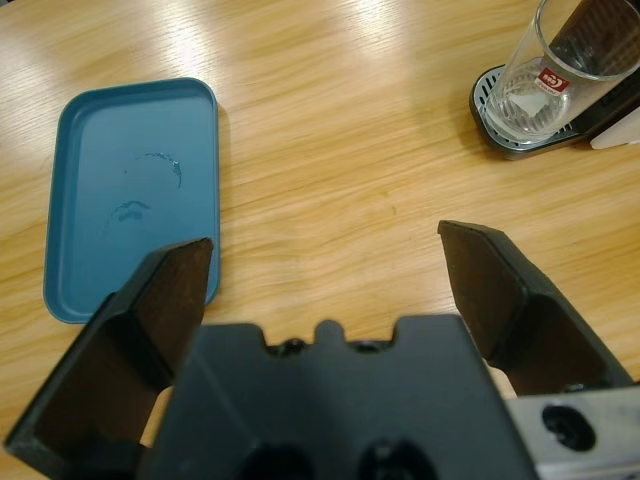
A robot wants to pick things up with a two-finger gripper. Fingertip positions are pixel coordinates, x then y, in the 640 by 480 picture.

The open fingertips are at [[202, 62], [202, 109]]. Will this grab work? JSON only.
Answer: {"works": false, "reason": "slips"}

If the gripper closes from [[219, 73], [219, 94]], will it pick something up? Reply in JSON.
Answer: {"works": false, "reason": "finger_hits_object"}

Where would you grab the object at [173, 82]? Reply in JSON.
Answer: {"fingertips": [[52, 154], [78, 154]]}

